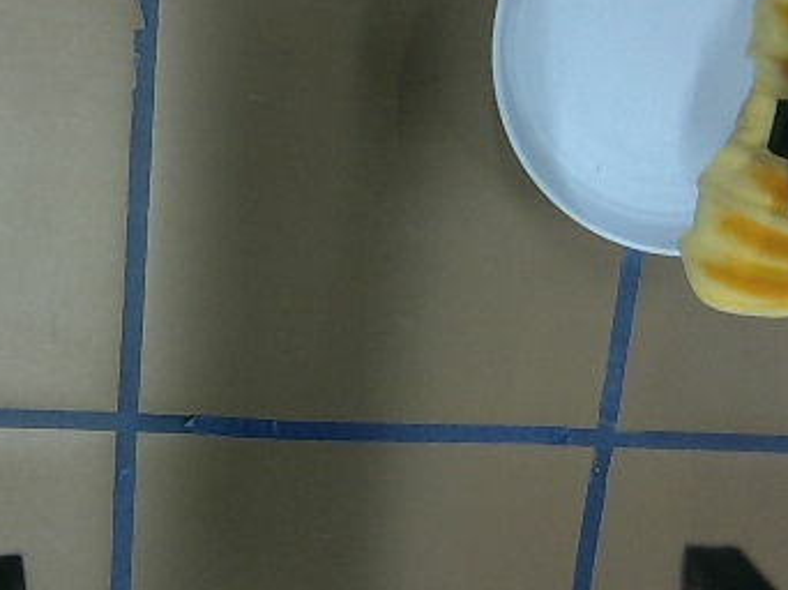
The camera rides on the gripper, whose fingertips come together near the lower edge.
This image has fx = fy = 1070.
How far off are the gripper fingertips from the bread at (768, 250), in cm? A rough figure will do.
The fingertips are 25 cm from the bread at (768, 250).
